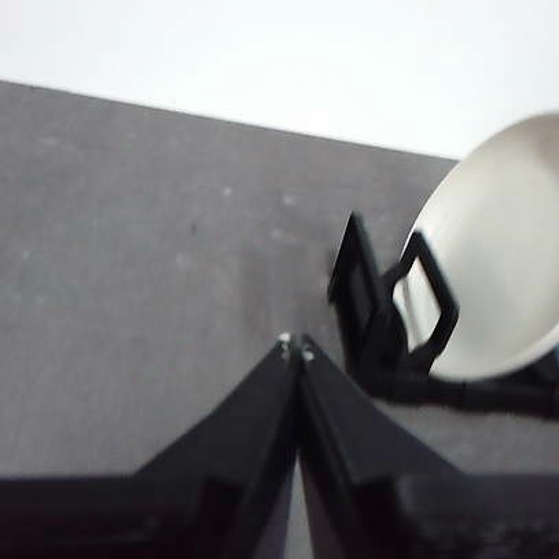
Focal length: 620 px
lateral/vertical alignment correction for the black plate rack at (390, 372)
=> That's 6.4 cm to the right and 16.7 cm down.
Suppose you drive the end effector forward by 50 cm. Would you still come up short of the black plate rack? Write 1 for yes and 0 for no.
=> 0
